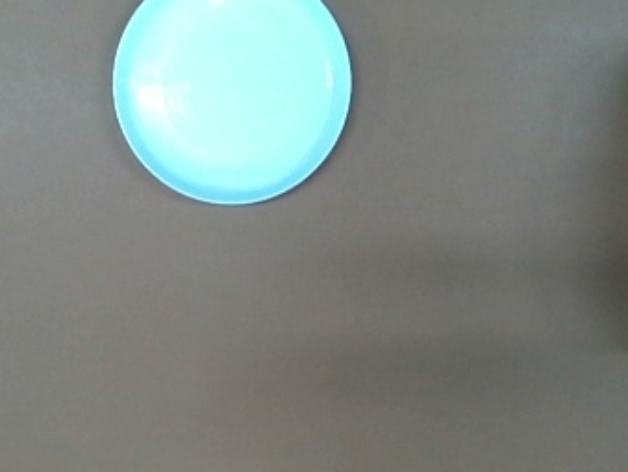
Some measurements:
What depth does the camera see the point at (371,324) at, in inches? 23.9 in.
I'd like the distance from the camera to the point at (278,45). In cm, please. 57.1 cm.
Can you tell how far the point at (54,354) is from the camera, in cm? 58.6 cm.
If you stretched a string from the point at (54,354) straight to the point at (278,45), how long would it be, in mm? 315 mm.
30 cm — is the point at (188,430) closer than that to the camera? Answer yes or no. No.
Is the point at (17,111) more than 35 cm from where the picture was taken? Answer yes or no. Yes.
